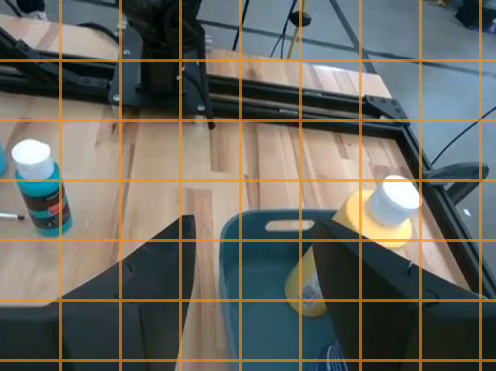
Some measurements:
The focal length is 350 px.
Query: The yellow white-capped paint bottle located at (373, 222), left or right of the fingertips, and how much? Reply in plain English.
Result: My estimate is 3.4 inches to the right.
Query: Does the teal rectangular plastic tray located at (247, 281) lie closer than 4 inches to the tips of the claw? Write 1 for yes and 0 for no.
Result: 0
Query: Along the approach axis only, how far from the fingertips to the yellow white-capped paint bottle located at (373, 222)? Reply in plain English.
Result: 4.5 inches along the approach axis.
